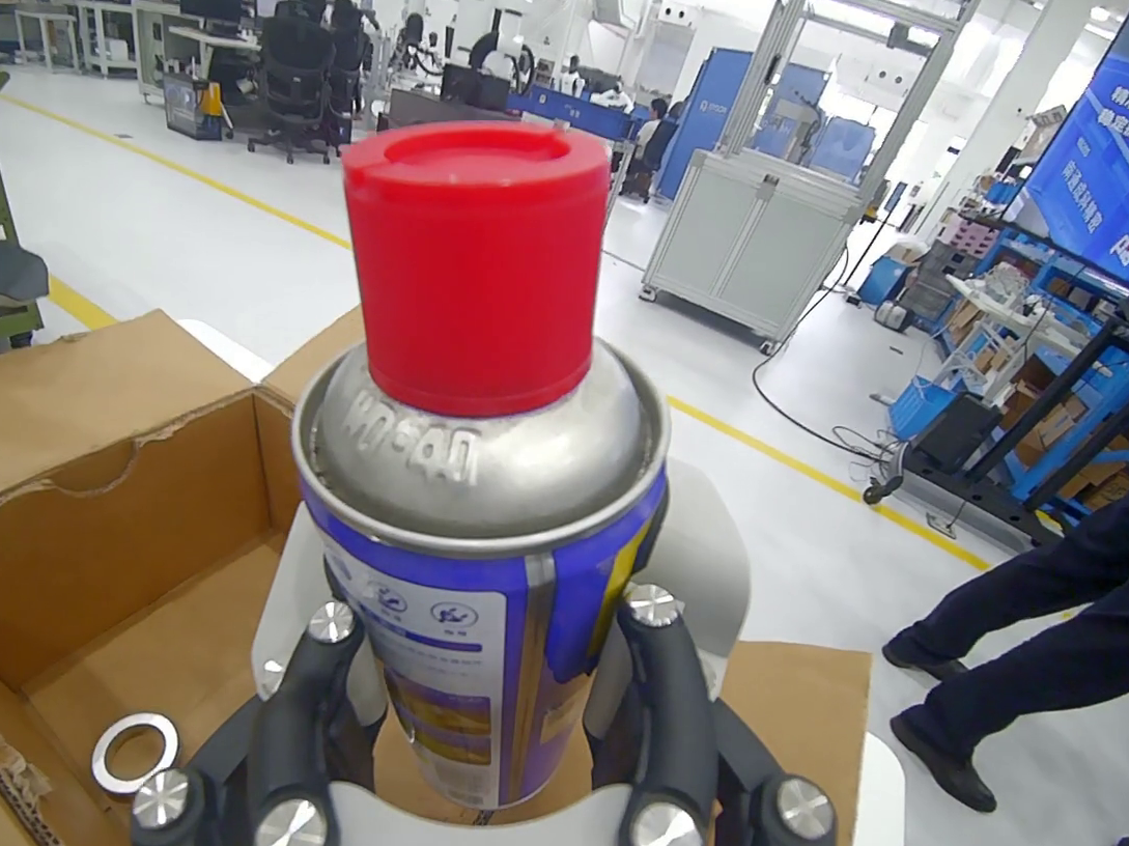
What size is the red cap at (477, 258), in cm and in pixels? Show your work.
Real span ≈ 4.1 cm
Opposite edges: (475, 124), (481, 416)
Span in pixels = sqrt((481 - 475)^2 + (416 - 124)^2) = 292 px
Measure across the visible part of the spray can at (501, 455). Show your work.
Real span ≈ 6.0 cm
Opposite edges: (306, 503), (667, 416)
Span in pixels = sqrt((667 - 306)^2 + (503 - 416)^2) = 371 px
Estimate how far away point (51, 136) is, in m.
2.72
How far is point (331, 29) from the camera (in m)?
3.17
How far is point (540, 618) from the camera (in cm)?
8.1
